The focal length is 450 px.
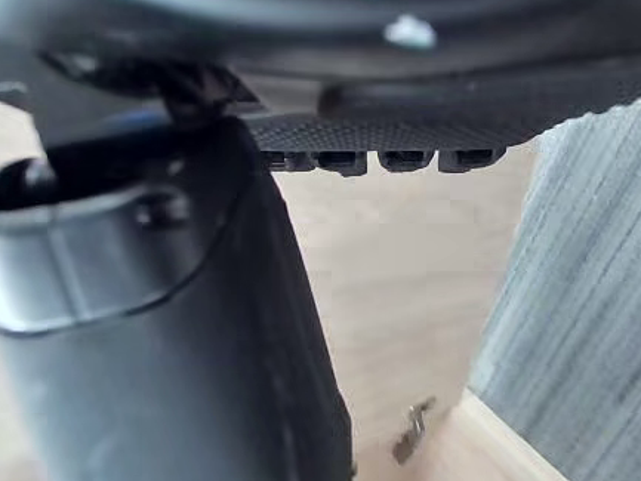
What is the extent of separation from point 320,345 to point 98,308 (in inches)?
1.29

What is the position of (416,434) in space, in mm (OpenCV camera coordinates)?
(126, 255, 576)

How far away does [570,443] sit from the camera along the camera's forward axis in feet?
2.087

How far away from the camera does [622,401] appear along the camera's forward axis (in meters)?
0.581

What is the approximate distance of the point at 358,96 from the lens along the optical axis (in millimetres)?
61

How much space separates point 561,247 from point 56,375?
693 millimetres

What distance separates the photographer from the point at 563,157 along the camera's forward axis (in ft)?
2.043

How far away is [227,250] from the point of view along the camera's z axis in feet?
0.175

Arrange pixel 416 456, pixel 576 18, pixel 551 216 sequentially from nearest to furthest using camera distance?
pixel 576 18 → pixel 416 456 → pixel 551 216

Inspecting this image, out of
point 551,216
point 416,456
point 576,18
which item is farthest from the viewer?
point 551,216

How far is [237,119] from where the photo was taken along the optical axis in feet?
0.212

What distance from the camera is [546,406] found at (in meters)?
0.659

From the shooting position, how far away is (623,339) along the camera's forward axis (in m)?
0.578

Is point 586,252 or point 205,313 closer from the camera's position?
point 205,313

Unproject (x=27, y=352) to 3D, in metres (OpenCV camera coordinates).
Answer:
(-0.031, 0.012, 0.049)

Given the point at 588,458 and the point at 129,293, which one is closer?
the point at 129,293

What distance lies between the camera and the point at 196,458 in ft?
0.169

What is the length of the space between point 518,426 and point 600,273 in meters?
0.281

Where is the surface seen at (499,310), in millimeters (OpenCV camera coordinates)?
(290, 113, 711)

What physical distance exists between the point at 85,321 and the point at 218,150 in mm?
25

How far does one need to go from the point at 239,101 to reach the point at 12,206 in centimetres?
3.0

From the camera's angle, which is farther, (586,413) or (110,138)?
(586,413)
